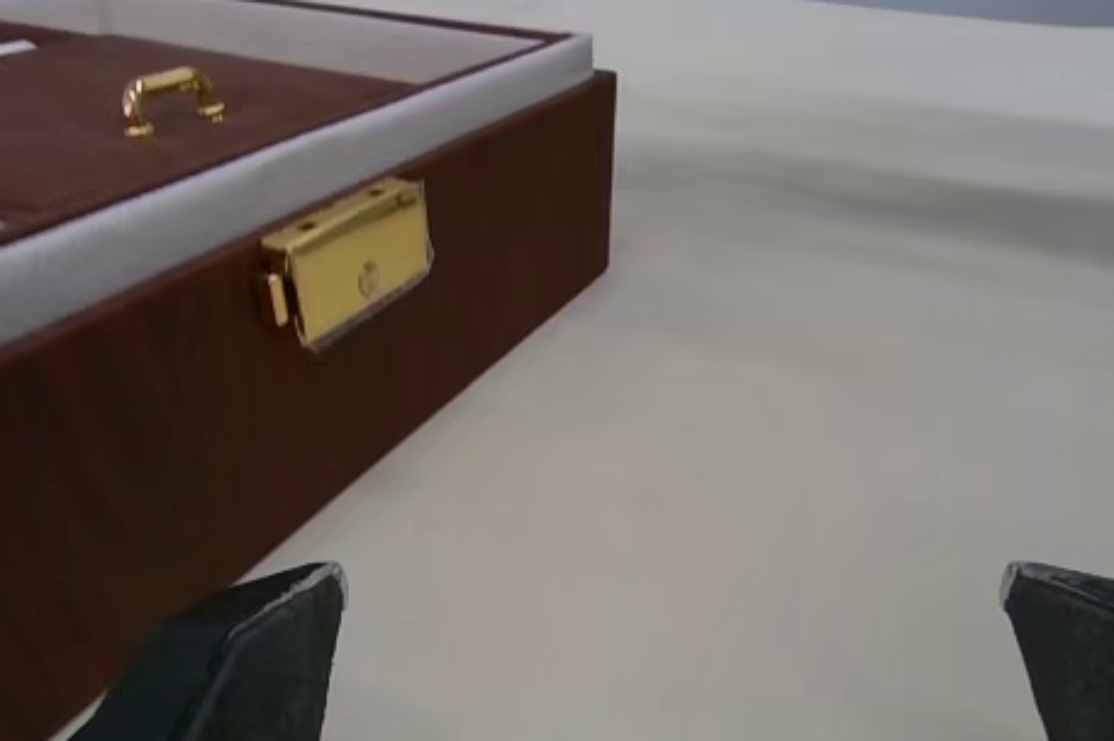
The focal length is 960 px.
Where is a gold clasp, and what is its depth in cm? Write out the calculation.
Pixel: (349, 264)
Edges: (327, 208), (377, 309)
Size in the image = √((377 − 327)² + (309 − 208)²) = 113 px
Real size ≈ 1.8 cm
Depth = focal length × real size ÷ size in the image = 960 × 1.8 ÷ 113 = 15.3 cm
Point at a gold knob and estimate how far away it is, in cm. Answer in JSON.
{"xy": [169, 84], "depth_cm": 15.2}
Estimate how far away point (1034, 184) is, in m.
0.34
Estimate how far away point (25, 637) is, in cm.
11.6
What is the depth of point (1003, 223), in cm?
30.7
